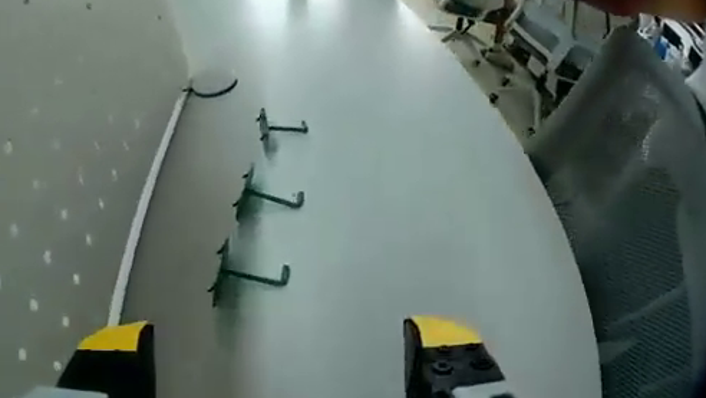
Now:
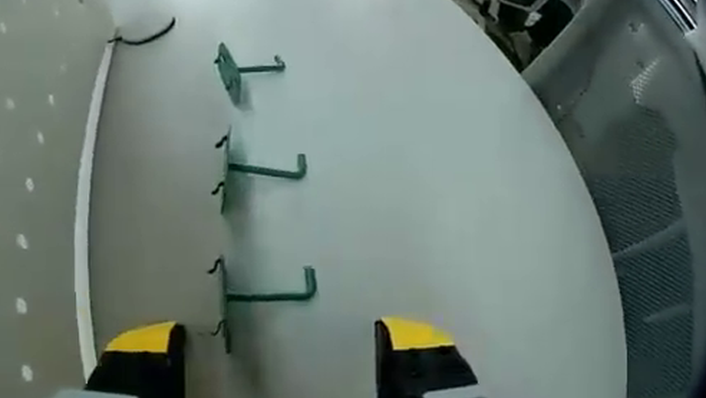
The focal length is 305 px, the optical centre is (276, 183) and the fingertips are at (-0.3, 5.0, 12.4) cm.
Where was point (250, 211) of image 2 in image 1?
[256, 224]
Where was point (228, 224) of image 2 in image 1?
[238, 228]
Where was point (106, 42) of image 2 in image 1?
[180, 90]
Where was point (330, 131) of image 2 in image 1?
[330, 179]
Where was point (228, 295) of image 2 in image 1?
[225, 270]
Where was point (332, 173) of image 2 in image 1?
[323, 207]
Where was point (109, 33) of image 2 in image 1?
[183, 82]
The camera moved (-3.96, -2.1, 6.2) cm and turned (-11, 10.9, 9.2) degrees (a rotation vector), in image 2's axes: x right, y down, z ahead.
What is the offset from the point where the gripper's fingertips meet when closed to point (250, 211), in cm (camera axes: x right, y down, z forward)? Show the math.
In image 1: (256, 224)
Lens distortion: small
Corrected for the turn = (256, 224) rotated by (11, -10.9, -9.2) degrees = (199, 173)
Disparity in x = 199 - 250 = -51 px
Pixels from centre = 199 - 276 = -77 px
Depth = (focal length · move right - pixels from centre · move ahead) / disparity = (305 · (-3.96) - (-77) · 6.2) / (-51) = (-1207.8 - (-477.4)) / (-51) = -730.4 / (-51) = 14.3 cm
Right of the camera = (x - centre x) · depth / focal length = (250 - 276) · 14.3 / 305 = -1.2 cm
Down from the camera = (y - centre y) · depth / focal length = (211 - 183) · 14.3 / 305 = 1.3 cm
Offset = (right, down, depth) - fingertips = (-1.2, 1.3, 14.3) - (-0.3, 5.0, 12.4) = (-0.9, -3.7, 1.9) cm
Is that point where the fingertips would close? no
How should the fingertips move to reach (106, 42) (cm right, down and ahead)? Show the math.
In image 1: (180, 90)
Lens distortion: too large to triangulate
Depth ≈ 20.8 cm
Right of the camera ≈ -14.3 cm
Down from the camera ≈ -11.9 cm
Offset = (right, down, depth) - fingertips = (-14.3, -11.9, 20.8) - (-0.3, 5.0, 12.4) = (-14.0, -16.9, 8.4) cm
Is that point where the fingertips would close? no
